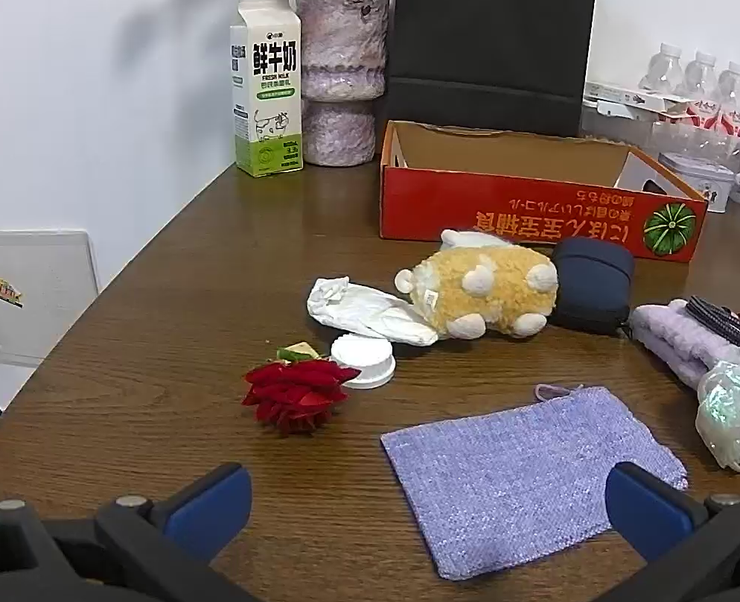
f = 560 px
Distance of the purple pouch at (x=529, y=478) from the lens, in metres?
0.261
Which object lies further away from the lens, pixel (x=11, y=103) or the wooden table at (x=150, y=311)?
pixel (x=11, y=103)
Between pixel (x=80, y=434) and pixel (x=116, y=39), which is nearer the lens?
pixel (x=80, y=434)
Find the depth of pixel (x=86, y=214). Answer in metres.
0.937
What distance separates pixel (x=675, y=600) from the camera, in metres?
0.057
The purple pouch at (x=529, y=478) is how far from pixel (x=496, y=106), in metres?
0.545
